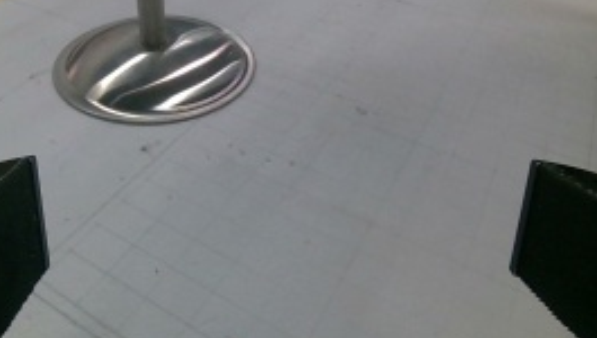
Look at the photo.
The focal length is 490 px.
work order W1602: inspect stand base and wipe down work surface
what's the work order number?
the work order number is W1602.

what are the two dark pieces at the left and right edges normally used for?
gripping and picking things up

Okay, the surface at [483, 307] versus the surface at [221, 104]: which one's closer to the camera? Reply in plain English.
The nearer one is the surface at [483, 307].

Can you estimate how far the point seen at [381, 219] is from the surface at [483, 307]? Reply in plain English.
Straight line: 6.2 centimeters.

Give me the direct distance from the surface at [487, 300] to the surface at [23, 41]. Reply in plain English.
Around 36.5 centimeters.

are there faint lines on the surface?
yes, there are thin lines across it.

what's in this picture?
a shiny round metal base with a post sits on a pale, faintly lined surface, with two dark gripper fingers at the sides.

